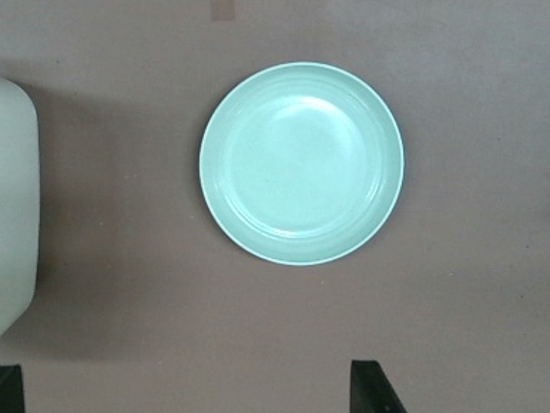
Please say distance from gripper finger tip until the plate at <301, 157>.
[1] 17.8 cm
[2] 40.4 cm
[3] 26.8 cm
Answer: [2]
